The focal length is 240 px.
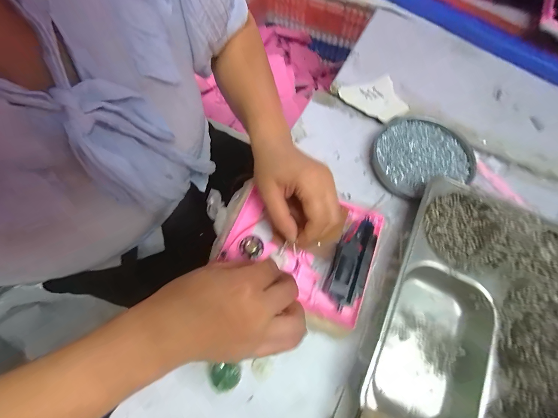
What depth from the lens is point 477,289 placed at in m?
0.26

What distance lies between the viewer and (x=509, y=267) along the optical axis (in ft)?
0.85

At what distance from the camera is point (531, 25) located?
0.42m

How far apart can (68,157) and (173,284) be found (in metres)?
0.12

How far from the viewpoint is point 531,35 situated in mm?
424

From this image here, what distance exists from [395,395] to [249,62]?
1.423ft

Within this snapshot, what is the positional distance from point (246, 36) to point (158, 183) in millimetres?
244

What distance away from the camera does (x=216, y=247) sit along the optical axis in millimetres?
285

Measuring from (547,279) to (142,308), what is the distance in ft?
1.25

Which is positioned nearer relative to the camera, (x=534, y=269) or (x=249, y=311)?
(x=249, y=311)

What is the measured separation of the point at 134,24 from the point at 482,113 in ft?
1.75

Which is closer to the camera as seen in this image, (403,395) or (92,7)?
(92,7)

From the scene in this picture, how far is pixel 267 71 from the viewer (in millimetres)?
335

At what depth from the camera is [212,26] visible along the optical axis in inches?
10.47

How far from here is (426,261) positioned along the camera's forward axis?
272 millimetres

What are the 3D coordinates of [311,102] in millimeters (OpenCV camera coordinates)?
(56, -182, 408)

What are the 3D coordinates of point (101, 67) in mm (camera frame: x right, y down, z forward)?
(-130, -105, 177)

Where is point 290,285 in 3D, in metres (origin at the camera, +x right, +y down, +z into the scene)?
(0.011, 0.071, 0.221)

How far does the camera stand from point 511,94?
383mm

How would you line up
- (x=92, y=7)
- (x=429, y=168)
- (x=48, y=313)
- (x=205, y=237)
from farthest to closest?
(x=48, y=313)
(x=205, y=237)
(x=429, y=168)
(x=92, y=7)

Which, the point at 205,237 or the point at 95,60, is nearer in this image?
the point at 95,60

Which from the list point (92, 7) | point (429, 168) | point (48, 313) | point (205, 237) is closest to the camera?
point (92, 7)

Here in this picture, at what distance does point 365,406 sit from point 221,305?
0.17 meters
